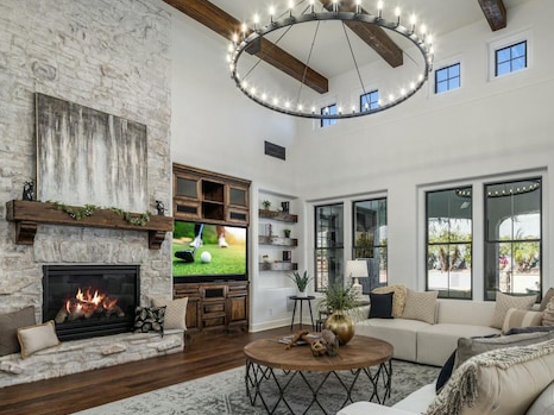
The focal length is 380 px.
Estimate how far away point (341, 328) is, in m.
3.402
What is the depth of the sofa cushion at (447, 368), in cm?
197.8
